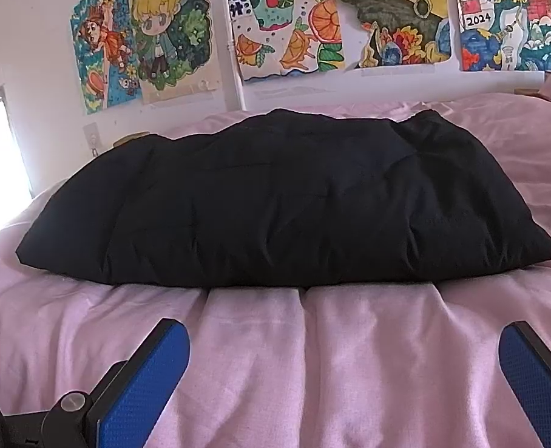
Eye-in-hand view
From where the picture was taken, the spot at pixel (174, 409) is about 8in away.
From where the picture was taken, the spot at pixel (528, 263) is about 10in away.
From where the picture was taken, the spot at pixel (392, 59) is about 31in away.
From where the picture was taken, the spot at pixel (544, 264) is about 10in away.
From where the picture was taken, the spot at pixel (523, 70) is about 28in away.
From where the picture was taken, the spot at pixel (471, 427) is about 6in away.
